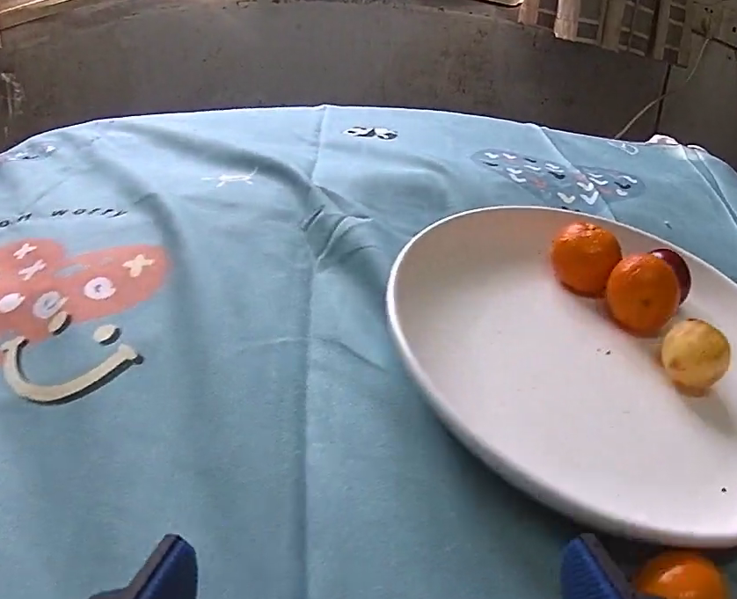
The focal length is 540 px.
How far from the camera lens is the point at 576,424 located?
23.1 cm

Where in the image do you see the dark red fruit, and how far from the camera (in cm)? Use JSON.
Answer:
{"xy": [676, 268], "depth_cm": 30.6}

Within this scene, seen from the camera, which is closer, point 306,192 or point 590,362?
point 590,362

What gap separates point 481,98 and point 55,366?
101.1 centimetres

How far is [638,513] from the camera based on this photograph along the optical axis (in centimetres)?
18.9

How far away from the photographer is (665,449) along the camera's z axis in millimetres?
221

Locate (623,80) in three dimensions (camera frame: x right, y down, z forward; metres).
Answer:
(0.540, -0.499, 1.017)

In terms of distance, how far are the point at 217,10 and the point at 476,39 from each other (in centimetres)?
49.5

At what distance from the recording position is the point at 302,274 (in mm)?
308

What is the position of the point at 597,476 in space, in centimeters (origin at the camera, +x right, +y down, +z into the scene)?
(9.8, 7.2, 20.6)

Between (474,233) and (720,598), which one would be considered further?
(474,233)

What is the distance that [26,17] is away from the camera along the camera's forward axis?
81.8cm

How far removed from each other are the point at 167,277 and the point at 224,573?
7.04 inches

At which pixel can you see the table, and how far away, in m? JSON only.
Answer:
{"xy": [245, 409], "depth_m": 0.225}

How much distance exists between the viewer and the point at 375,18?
942mm

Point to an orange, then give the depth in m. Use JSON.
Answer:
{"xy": [643, 295], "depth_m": 0.280}

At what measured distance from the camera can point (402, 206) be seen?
0.379 meters

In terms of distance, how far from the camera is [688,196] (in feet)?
1.529

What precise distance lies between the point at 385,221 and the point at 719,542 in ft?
0.896

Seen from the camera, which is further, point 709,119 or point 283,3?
point 709,119

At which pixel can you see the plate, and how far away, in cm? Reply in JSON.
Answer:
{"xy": [518, 409], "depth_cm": 23.6}
